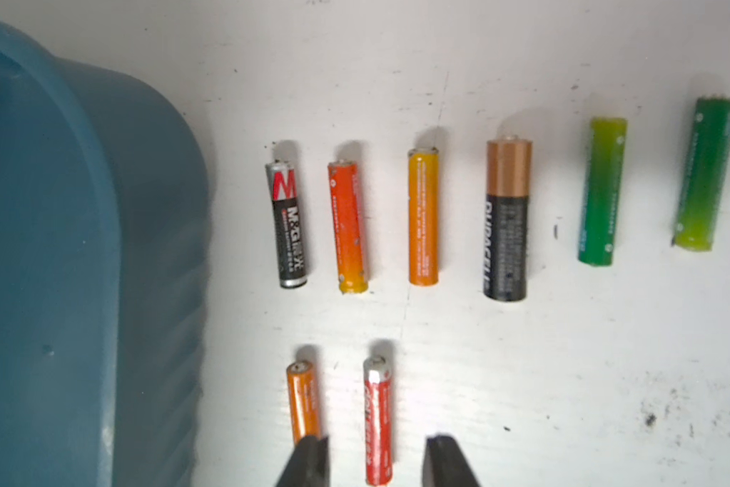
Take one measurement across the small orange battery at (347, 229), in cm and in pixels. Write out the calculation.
Actual size ≈ 4.3 cm
Opposite edges: (342, 161), (353, 293)
Size in the image = √((353 − 342)² + (293 − 161)²) = 132 px
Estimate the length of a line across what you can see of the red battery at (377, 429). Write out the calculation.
Actual size ≈ 4.5 cm
Opposite edges: (377, 355), (378, 485)
Size in the image = √((378 − 377)² + (485 − 355)²) = 130 px
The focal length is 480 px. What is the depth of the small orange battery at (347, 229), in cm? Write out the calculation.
Distance from the camera = focal length × actual size / size in the image = 480 × 4.3 / 132 = 15.6 cm
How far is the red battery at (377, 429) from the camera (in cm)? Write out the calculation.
Distance from the camera = focal length × actual size / size in the image = 480 × 4.5 / 130 = 16.6 cm
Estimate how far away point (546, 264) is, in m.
0.161
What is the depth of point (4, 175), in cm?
19.6
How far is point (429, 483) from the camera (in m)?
0.087
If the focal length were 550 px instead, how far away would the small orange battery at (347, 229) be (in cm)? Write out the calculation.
Distance from the camera = focal length × actual size / size in the image = 550 × 4.3 / 132 = 17.9 cm
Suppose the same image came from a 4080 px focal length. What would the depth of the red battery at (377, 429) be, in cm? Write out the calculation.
Distance from the camera = focal length × actual size / size in the image = 4080 × 4.5 / 130 = 141.2 cm
